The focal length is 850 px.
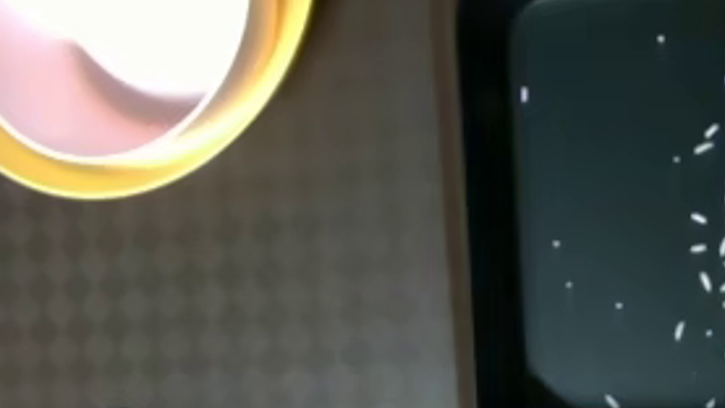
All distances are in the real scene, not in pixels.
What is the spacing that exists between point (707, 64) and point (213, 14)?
0.195 metres

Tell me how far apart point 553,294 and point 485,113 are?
0.070 meters

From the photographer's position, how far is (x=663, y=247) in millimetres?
289

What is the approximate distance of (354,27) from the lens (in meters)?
0.333

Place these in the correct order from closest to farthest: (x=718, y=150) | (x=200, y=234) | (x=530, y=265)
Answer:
1. (x=718, y=150)
2. (x=530, y=265)
3. (x=200, y=234)

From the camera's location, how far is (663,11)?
0.948 feet

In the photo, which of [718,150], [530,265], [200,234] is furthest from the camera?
[200,234]

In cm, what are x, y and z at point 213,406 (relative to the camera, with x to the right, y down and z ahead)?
(-5.8, 8.1, 35.5)

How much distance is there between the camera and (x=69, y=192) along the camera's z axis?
36.1cm

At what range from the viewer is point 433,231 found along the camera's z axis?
32.1 centimetres

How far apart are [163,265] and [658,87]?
0.209 m

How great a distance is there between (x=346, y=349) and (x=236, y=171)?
84mm

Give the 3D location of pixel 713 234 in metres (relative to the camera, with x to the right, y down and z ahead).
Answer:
(0.122, 0.011, 0.282)

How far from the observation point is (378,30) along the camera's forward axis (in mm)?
329

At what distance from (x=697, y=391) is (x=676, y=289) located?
3.6cm

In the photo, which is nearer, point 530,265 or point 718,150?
point 718,150

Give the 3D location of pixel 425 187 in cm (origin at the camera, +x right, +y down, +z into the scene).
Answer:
(2.5, -0.7, 32.2)

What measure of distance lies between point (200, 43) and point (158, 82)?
0.024 meters

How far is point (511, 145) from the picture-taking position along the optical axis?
0.309 m

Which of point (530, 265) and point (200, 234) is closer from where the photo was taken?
point (530, 265)

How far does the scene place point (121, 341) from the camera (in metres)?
0.371

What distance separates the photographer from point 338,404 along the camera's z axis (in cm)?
33.5
